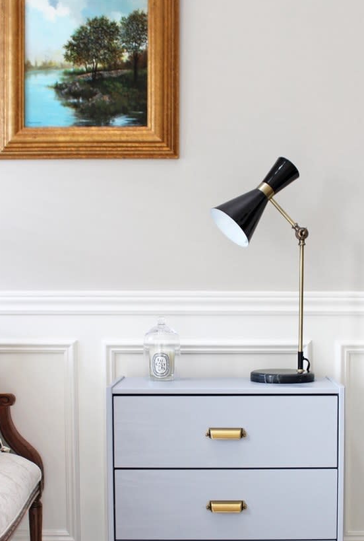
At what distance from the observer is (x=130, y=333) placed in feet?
7.68

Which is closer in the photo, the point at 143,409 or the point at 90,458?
the point at 143,409

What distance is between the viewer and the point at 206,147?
90.2 inches

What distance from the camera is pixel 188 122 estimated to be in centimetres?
229

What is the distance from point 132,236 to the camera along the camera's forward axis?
2.33m

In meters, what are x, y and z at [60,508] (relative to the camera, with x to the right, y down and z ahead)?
(-0.40, 0.80, 2.34)

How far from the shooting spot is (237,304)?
7.67 feet

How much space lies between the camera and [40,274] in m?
2.36

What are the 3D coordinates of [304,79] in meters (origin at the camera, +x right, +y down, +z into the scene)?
(0.39, -0.61, 2.27)

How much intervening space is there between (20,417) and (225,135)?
3.77ft

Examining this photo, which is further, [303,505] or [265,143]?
[265,143]

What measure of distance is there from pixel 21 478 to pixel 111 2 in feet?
4.85

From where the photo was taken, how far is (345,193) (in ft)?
7.51

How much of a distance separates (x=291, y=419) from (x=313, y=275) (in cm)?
56

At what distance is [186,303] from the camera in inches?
92.0

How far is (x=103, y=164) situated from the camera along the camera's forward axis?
2313 mm

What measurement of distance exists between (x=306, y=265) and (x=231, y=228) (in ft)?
1.23

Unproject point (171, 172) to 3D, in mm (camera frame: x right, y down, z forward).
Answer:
(-32, -317, 2303)

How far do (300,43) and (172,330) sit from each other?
100cm

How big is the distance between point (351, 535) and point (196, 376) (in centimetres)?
74
